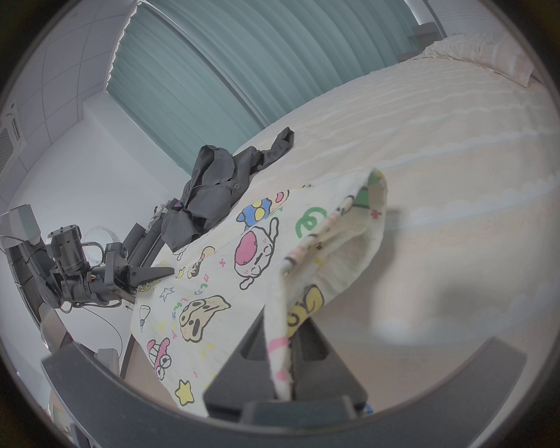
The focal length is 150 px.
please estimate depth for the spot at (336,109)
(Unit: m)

Approx. 0.353 metres

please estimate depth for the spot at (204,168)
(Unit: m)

Approx. 0.423 metres

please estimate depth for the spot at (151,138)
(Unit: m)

Approx. 1.673 metres

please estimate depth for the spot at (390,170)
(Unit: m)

Approx. 0.126 metres

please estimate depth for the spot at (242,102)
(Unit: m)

Approx. 1.232 metres

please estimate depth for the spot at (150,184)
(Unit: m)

Approx. 1.808 metres

